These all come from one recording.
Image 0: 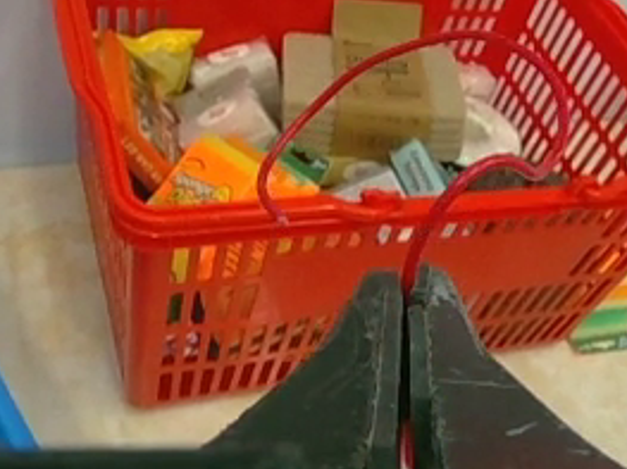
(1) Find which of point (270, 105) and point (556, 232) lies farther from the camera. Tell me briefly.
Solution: Point (270, 105).
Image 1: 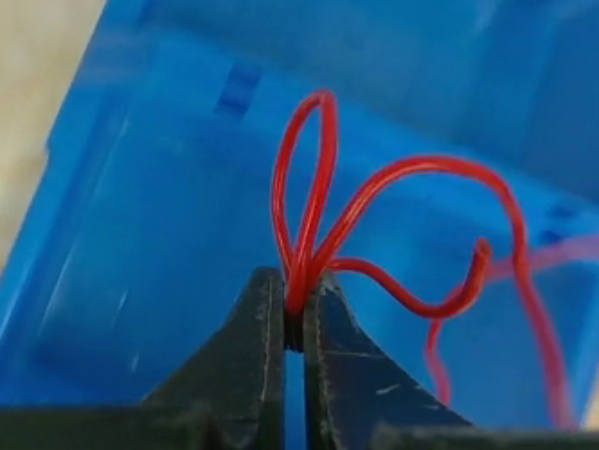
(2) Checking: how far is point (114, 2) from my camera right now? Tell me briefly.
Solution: It's about 29.9 cm away.
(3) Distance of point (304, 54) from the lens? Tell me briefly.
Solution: Roughly 37.3 cm from the viewpoint.
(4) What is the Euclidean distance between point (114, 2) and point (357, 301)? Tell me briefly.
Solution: Somewhere around 19.0 cm.
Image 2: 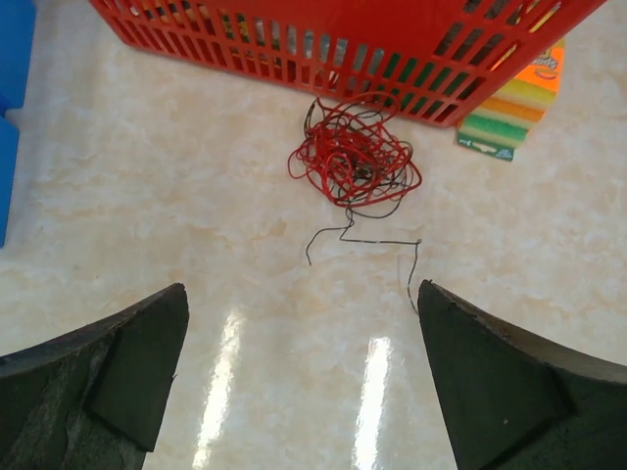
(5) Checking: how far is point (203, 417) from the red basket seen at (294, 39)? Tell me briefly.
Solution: Estimated: 35.4 cm.
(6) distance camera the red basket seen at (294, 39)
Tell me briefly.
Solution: Its depth is about 34.5 cm.
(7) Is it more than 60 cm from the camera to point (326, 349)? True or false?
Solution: False.
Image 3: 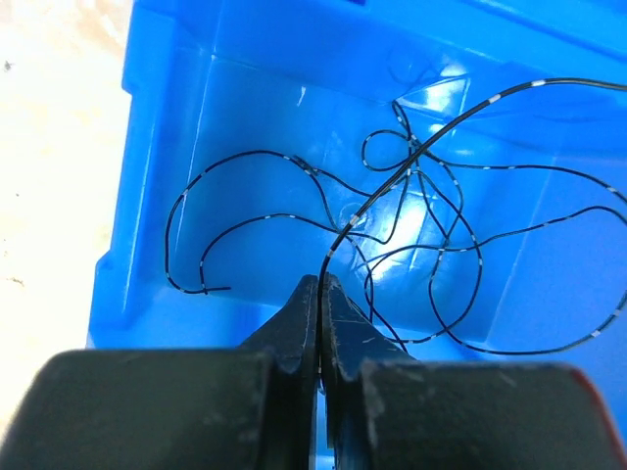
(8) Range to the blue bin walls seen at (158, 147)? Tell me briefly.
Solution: Approximately 14.8 cm.
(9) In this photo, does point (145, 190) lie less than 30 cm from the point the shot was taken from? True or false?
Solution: True.
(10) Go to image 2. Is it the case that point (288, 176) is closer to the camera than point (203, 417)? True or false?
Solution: False.
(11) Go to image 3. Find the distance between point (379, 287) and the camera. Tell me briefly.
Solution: Close to 23.2 cm.
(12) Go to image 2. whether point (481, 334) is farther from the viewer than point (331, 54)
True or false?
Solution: False.
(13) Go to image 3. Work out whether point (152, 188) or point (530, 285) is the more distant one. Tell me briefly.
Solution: It would be point (530, 285).
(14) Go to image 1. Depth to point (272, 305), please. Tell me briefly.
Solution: It's 11.9 cm away.
